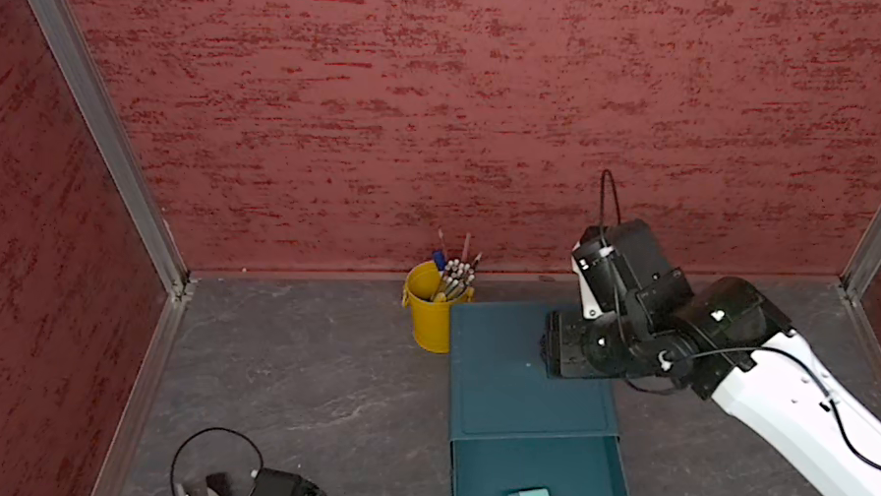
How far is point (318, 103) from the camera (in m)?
1.01
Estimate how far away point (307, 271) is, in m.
1.25
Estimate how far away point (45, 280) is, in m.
0.91
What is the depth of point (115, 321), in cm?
109.3
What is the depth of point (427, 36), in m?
0.93
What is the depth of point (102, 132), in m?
1.01
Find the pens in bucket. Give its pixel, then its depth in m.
(459, 275), 1.004 m
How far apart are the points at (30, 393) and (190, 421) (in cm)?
21.9
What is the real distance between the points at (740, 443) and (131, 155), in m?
1.00
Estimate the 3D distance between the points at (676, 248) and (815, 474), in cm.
77.6
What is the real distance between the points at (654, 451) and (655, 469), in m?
0.03
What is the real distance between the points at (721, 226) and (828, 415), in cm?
76.7
